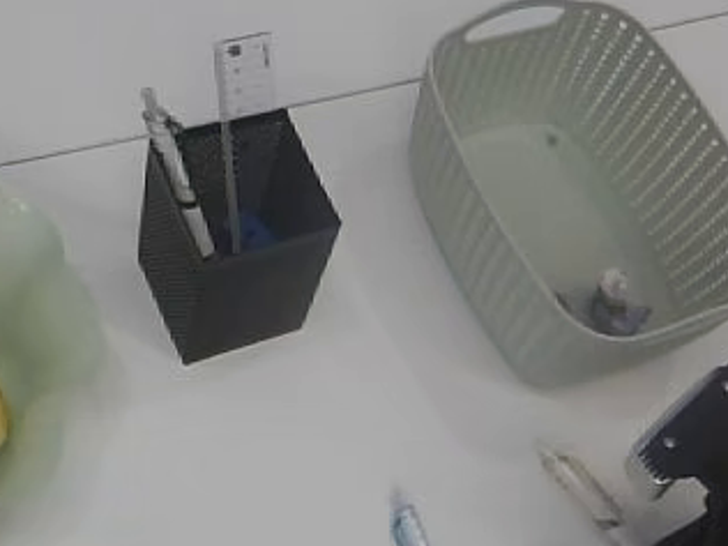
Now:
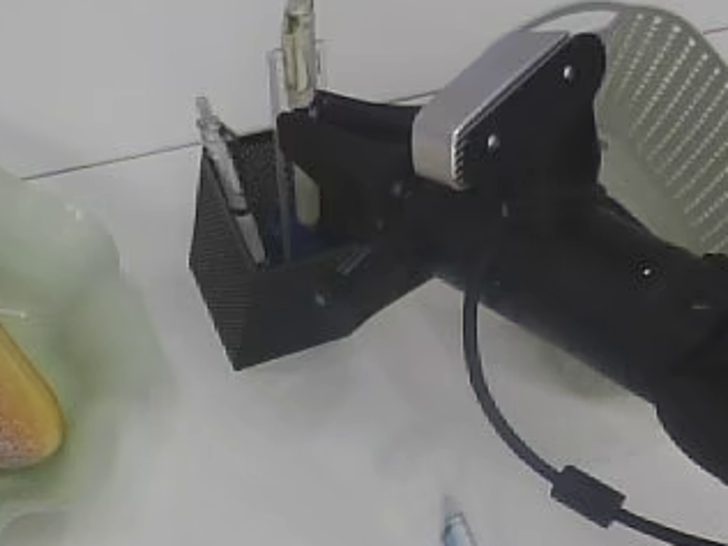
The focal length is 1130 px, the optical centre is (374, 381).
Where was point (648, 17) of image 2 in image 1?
[595, 13]
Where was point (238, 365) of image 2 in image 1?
[187, 359]
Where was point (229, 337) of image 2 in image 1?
[177, 331]
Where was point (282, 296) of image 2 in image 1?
[229, 289]
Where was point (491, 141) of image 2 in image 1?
moved
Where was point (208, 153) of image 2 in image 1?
[155, 145]
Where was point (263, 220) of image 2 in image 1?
[212, 213]
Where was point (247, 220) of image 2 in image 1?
[195, 213]
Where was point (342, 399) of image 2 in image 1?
[291, 393]
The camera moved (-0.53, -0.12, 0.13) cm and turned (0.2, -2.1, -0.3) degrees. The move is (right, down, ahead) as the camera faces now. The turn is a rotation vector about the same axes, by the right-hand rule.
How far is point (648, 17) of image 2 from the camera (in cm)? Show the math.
Same point in image 1: (595, 13)
Lens distortion: small
With the camera's turn undone = (595, 13) rotated by (-0.2, 2.1, 0.3) degrees = (640, 16)
Parallax in x = 640 - 648 = -8 px, too small to triangulate
Estimated depth: about 67.8 cm
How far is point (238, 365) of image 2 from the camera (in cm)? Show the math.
Same point in image 1: (187, 359)
Lens distortion: small
With the camera's turn undone = (187, 359) rotated by (-0.2, 2.1, 0.3) degrees = (229, 362)
Parallax in x = 229 - 238 = -9 px, too small to triangulate
Estimated depth: about 61.7 cm
